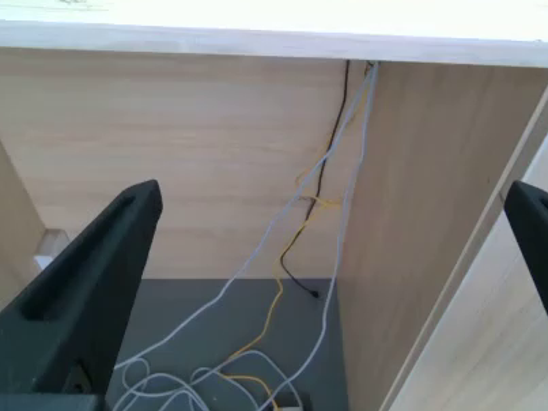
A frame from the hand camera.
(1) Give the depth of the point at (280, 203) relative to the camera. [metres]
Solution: The point at (280, 203) sits about 1.064 metres away.
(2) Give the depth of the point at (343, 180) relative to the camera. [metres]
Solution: The point at (343, 180) sits about 0.996 metres away.
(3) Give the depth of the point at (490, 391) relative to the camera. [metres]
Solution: The point at (490, 391) sits about 0.676 metres away.
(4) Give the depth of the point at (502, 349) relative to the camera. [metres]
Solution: The point at (502, 349) sits about 0.578 metres away.
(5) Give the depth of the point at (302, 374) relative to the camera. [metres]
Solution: The point at (302, 374) sits about 1.107 metres away.
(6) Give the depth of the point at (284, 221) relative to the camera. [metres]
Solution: The point at (284, 221) sits about 1.107 metres away.
